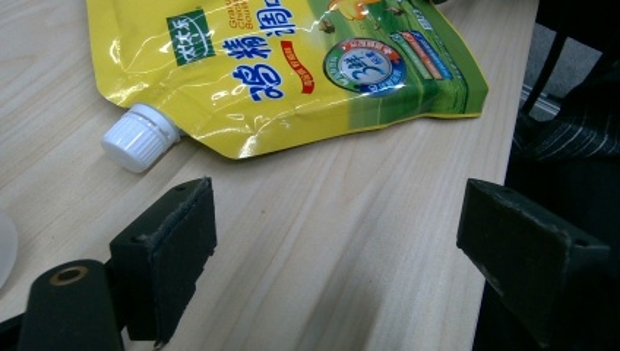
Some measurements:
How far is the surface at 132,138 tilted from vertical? Approx. 68 degrees
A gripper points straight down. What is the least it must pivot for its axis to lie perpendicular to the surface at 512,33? Approx. 0 degrees
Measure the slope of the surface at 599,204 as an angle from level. Approx. 28 degrees
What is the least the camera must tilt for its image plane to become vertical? Approx. 60 degrees
